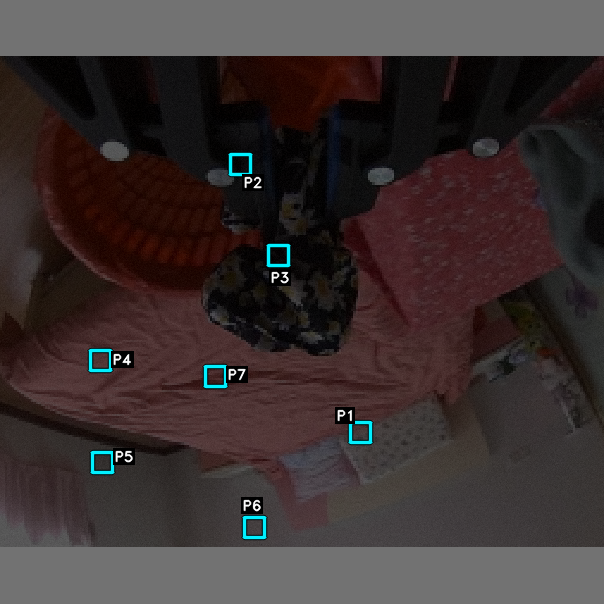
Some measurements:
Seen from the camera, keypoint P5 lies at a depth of 207.5 centimeters.
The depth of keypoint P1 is 196.9 centimeters.
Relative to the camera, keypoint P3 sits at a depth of 10.0 centimeters.
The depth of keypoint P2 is 7.8 centimeters.
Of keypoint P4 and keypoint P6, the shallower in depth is keypoint P4.
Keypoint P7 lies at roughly 101.5 centimeters from the camera.
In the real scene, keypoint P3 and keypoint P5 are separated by 277.0 centimeters, point to point.
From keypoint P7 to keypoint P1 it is 127.4 centimeters.
